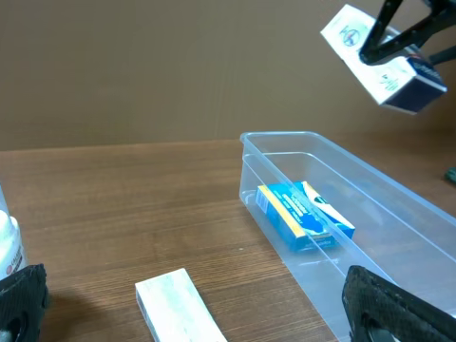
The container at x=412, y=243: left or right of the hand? My answer: right.
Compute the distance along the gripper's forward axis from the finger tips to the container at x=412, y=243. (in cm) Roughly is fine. 19 cm or so.
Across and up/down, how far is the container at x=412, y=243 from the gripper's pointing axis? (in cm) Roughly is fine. It's 23 cm to the right and 14 cm down.
